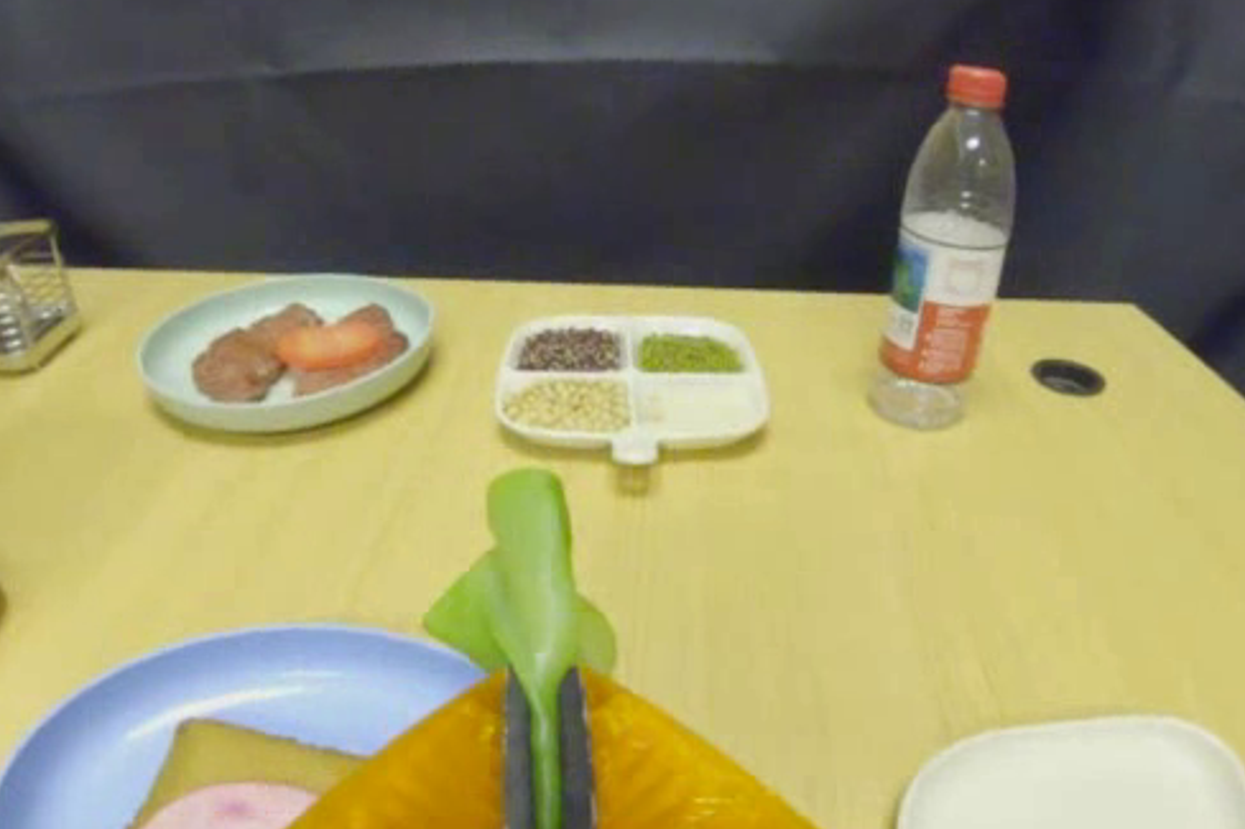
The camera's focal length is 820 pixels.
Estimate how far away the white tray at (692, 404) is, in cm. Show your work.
Real size ~ 16.2 cm
Edge pixels: (496, 390), (766, 390)
Size in the image = 766 - 496 = 270 px
Depth = focal length * real size / size in the image = 820 * 16.2 / 270 = 49.2 cm
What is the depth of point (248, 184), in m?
0.80
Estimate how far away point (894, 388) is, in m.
0.47
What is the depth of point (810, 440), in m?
0.45
